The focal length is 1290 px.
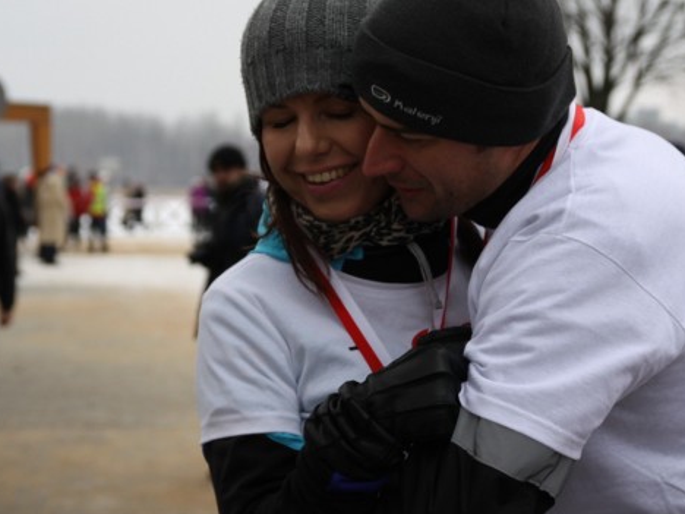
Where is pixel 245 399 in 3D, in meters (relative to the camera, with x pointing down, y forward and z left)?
(0.19, 1.71, 0.13)

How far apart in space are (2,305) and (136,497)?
6.42ft

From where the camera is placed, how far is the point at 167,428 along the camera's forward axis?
9.52m

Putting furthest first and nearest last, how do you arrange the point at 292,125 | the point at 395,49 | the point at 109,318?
the point at 109,318, the point at 292,125, the point at 395,49

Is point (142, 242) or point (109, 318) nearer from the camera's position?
point (109, 318)

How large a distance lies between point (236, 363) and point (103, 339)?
13.2m

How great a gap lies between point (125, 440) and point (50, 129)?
23374 mm

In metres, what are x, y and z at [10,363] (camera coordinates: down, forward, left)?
(1.04, 12.68, 3.24)

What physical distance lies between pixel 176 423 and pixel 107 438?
757mm

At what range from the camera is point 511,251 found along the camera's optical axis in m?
1.50

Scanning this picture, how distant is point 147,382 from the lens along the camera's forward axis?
38.2 feet

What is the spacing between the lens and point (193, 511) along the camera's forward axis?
7.14 m

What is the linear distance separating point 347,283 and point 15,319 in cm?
1512

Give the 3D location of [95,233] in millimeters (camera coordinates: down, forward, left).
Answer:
(-599, 32986, 6295)

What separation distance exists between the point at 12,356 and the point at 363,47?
12157 mm

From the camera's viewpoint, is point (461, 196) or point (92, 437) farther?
point (92, 437)

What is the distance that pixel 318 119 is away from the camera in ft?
5.97

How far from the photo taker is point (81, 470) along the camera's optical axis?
318 inches

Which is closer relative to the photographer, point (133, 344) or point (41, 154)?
point (133, 344)

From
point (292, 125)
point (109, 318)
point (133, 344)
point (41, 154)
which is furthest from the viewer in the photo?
point (41, 154)

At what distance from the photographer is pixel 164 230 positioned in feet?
146

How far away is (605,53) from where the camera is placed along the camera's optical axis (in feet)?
80.0

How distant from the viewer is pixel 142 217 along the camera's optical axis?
43.7 m
